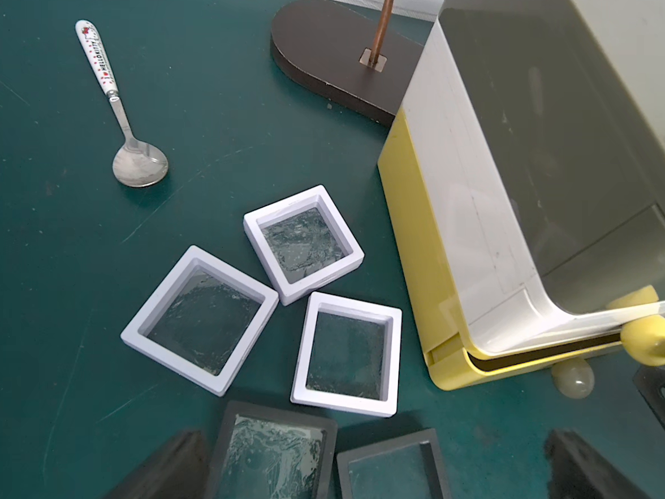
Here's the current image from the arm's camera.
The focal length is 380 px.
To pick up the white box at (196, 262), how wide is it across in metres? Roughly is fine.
about 0.07 meters
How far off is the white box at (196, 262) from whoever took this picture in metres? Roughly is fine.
about 0.26 meters
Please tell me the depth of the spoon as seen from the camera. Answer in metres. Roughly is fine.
about 0.28 meters
